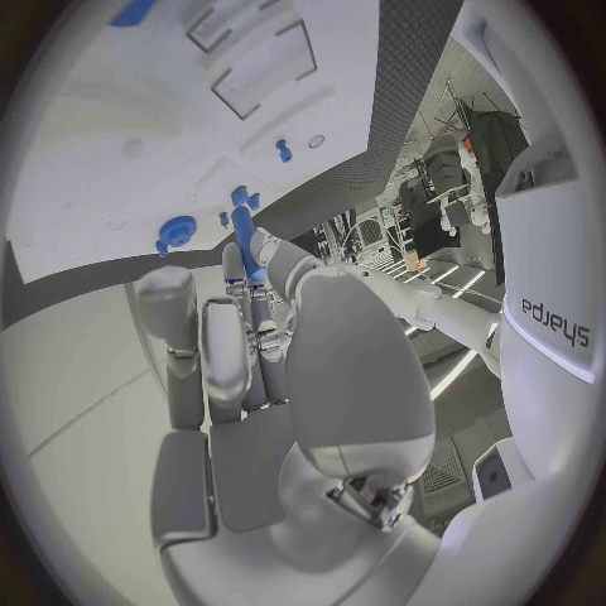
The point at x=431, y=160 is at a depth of 103.0 cm.
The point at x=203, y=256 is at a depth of 42.5 cm.
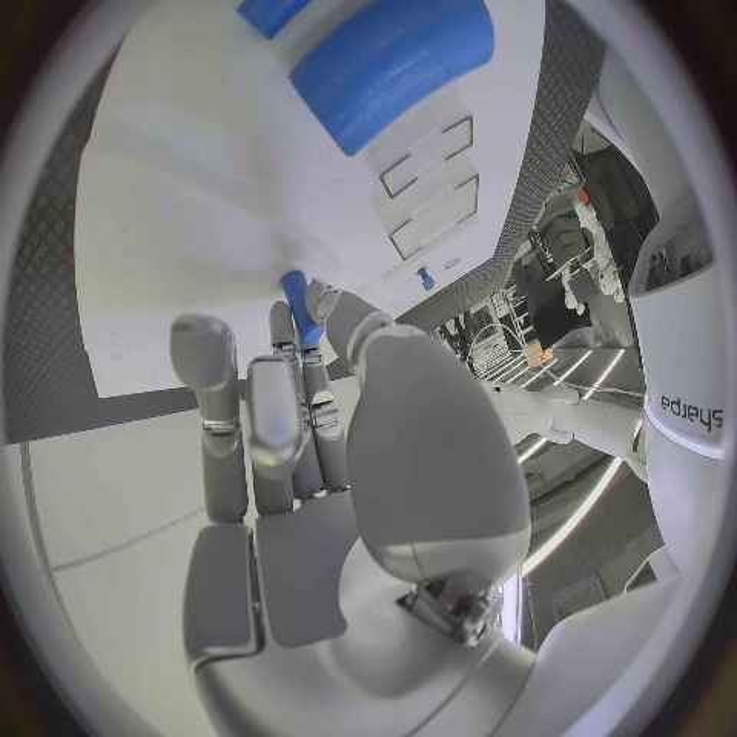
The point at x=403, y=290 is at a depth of 25.1 cm.
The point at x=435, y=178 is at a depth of 9.7 cm.
